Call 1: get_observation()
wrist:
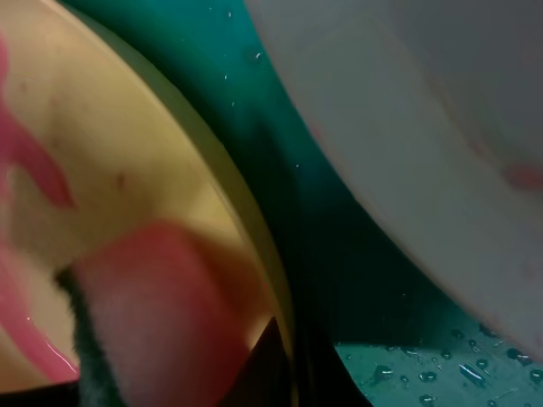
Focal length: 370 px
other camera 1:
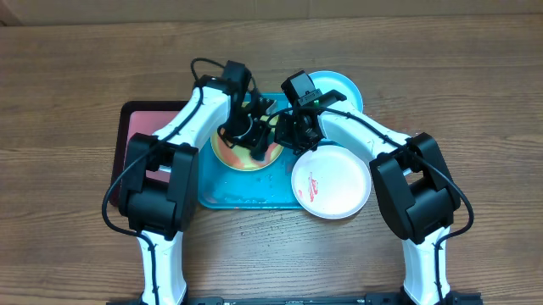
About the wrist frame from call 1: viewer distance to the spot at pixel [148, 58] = 9 centimeters
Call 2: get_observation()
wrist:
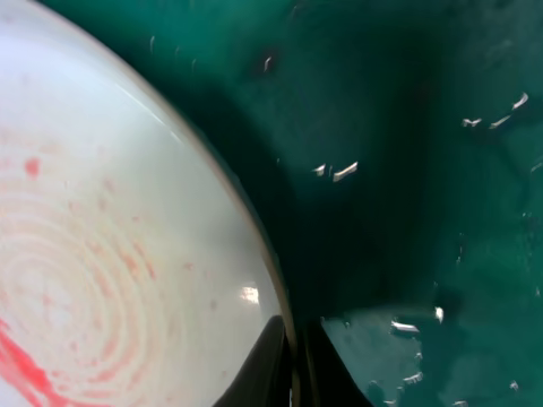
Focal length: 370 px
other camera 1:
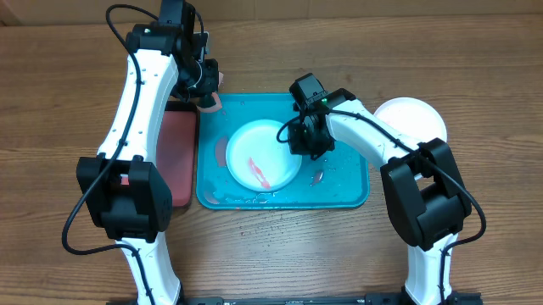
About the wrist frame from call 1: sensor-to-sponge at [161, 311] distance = 12 centimeters
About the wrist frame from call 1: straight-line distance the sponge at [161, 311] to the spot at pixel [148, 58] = 8 centimeters
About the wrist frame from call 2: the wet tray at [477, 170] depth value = 8 centimeters
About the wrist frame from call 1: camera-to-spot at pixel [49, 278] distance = 15 centimeters
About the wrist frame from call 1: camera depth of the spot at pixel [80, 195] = 12 centimeters
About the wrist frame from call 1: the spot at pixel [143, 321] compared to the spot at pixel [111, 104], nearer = the spot at pixel [111, 104]
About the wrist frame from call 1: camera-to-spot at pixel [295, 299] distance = 10 centimeters
